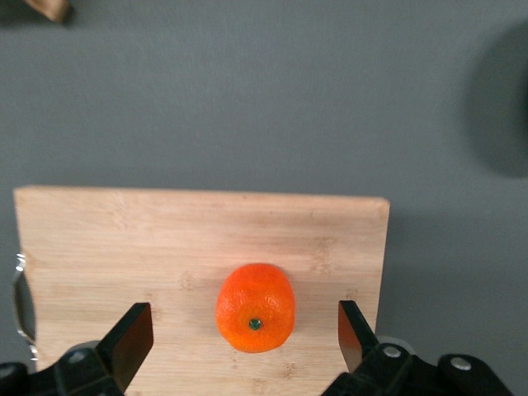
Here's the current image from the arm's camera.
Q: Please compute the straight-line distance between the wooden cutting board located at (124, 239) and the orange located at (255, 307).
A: 0.134 m
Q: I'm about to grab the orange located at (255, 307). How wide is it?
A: 0.065 m
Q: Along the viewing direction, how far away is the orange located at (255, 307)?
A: 0.247 m
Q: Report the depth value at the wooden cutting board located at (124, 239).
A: 0.288 m
